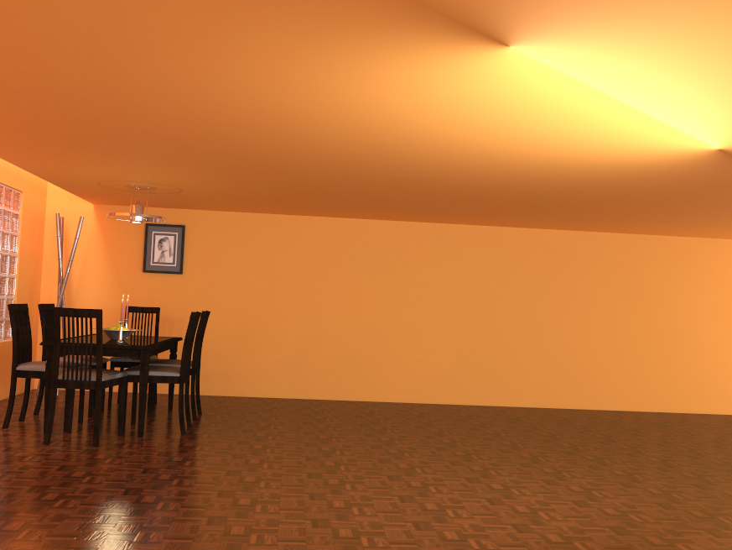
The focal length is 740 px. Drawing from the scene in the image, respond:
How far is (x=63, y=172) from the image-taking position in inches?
200

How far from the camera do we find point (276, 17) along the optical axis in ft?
7.05

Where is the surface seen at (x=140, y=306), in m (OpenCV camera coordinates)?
(-1.89, 0.27, 6.17)

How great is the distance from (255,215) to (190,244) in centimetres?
66

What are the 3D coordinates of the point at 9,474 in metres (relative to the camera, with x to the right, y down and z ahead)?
(-1.73, 0.96, 3.57)

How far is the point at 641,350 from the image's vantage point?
7.27 metres

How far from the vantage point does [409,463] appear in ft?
14.1

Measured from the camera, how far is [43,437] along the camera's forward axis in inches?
178

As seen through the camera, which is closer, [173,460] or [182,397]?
[173,460]

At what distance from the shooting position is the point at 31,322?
257 inches

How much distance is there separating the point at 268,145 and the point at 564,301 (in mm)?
4199

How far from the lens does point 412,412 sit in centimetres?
638

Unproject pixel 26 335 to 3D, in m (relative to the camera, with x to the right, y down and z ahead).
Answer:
(-2.30, 0.41, 4.98)

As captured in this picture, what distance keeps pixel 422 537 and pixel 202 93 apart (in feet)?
6.44

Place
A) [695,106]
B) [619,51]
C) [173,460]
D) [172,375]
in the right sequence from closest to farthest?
[619,51], [695,106], [173,460], [172,375]

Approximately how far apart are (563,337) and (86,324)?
4575mm

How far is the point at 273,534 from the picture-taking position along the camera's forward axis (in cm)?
285

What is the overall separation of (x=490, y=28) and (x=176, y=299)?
5227mm

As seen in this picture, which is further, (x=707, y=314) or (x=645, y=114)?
(x=707, y=314)

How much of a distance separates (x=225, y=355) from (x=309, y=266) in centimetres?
114

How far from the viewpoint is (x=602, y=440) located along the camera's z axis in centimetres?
544

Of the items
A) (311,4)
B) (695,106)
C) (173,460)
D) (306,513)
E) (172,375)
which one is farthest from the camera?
(172,375)

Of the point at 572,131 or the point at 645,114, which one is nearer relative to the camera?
the point at 645,114
